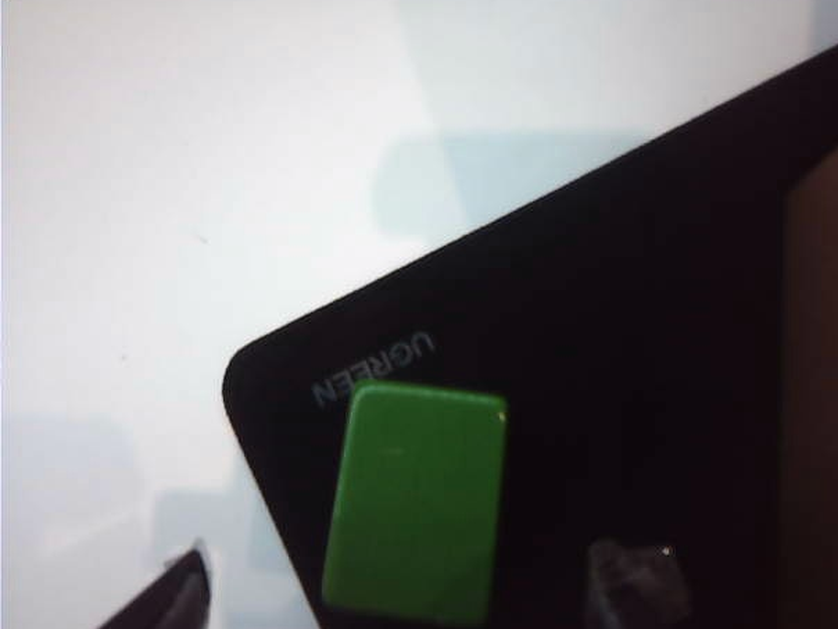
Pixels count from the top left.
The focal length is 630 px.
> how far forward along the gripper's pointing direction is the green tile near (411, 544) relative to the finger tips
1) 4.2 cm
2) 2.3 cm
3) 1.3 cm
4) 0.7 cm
2
